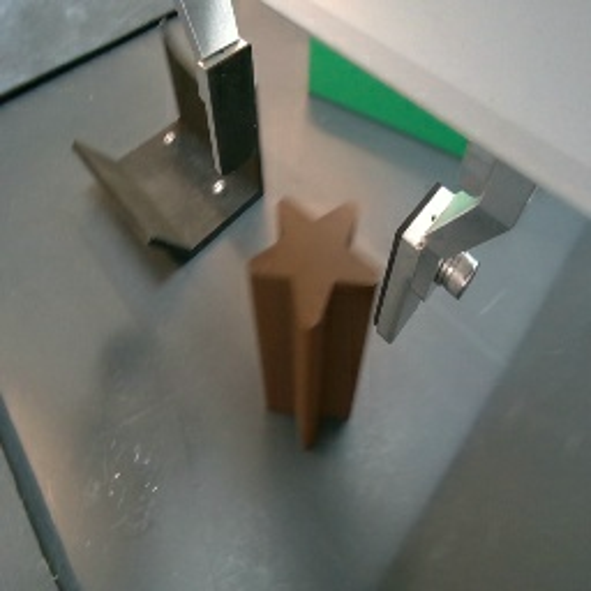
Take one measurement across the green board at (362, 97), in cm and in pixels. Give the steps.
Real size ≈ 14.6 cm
Opposite edges: (310, 63), (441, 149)
Size in pixels = √((441 - 310)² + (149 - 63)²) = 157 px
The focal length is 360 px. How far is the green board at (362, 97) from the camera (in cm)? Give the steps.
Distance = focal length × real size / size in pixels = 360 × 14.6 / 157 = 33.5 cm
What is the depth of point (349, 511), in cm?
19.7
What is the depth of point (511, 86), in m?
0.061
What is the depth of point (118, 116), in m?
0.376
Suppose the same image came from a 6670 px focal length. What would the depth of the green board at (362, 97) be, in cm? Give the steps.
Distance = focal length × real size / size in pixels = 6670 × 14.6 / 157 = 620.3 cm
